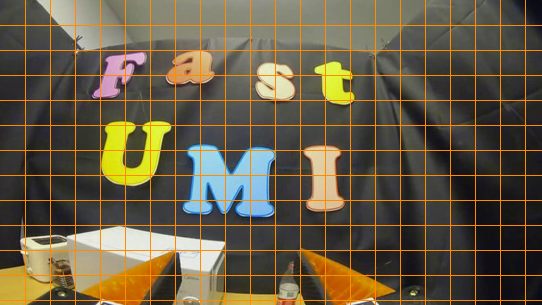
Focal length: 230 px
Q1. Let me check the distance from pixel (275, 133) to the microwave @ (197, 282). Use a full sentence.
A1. The distance of pixel (275, 133) from the microwave @ (197, 282) is about 671 mm.

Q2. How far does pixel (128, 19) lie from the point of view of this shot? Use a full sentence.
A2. From the look of it, pixel (128, 19) is 1740 mm from the camera.

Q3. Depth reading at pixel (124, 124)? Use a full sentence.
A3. Measured from the camera, pixel (124, 124) is 805 mm away.

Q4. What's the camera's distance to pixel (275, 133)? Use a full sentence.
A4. In camera coordinates, pixel (275, 133) has a depth of 894 mm.

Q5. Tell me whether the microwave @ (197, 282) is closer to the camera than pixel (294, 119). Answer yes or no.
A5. Yes.

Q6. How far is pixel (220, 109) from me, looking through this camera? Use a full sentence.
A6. The distance from the camera to pixel (220, 109) is 886 mm.

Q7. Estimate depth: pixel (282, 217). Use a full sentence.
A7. Looking through the camera, pixel (282, 217) is about 801 mm away.

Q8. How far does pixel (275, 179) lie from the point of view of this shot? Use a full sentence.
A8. The depth of pixel (275, 179) is 838 mm.

